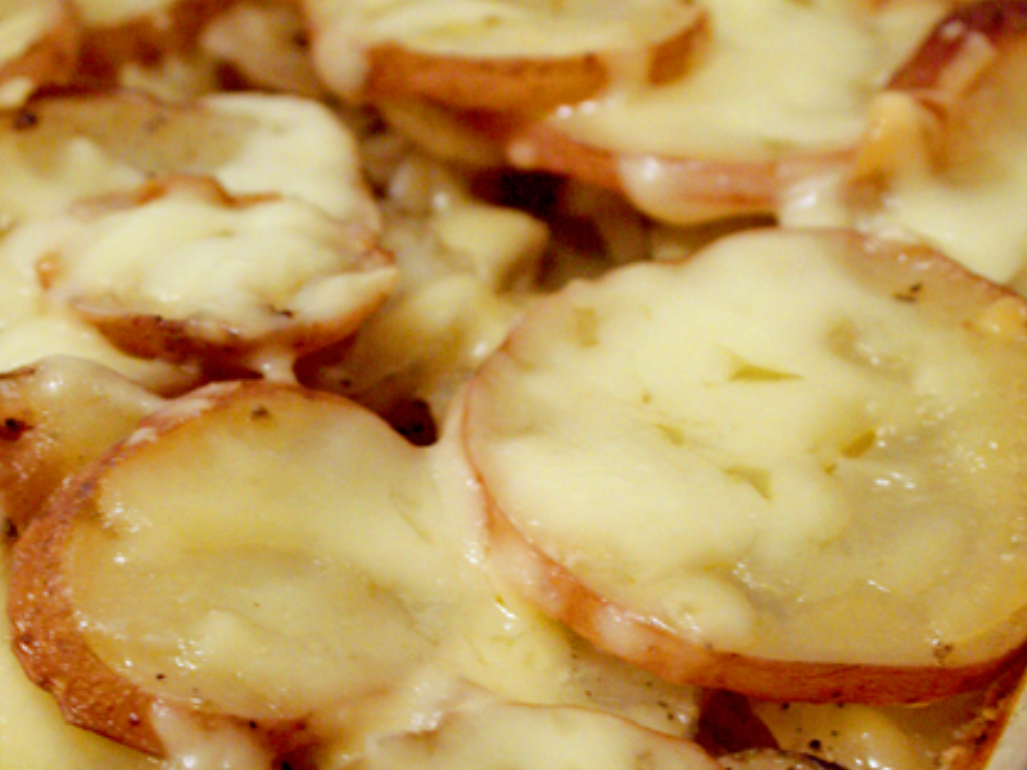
Operator: how long is the baked potato slice at (290, 588) actually, not in the image
Use cm.
Robot: 6.2 centimeters
